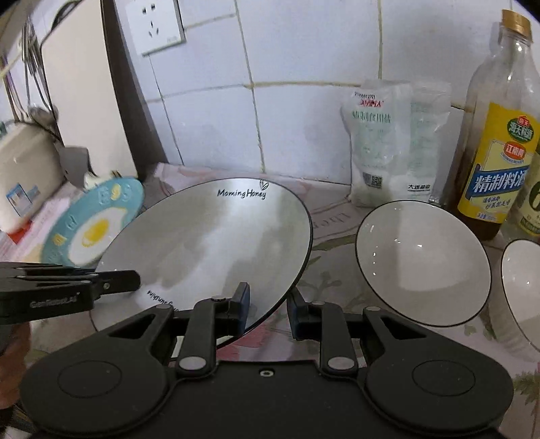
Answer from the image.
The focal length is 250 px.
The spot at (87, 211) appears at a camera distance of 0.348 m.
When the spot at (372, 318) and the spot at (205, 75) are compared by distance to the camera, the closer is the spot at (372, 318).
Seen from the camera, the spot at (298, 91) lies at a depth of 0.255 m.
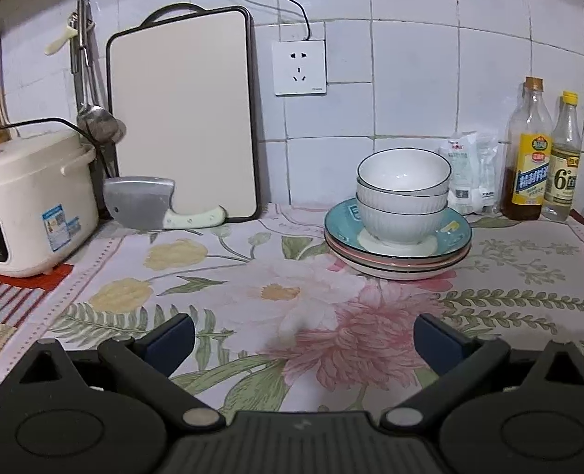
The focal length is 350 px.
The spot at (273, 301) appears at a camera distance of 0.396 m.
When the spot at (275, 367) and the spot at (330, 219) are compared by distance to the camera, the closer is the spot at (275, 367).
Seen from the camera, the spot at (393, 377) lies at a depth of 0.281 m.
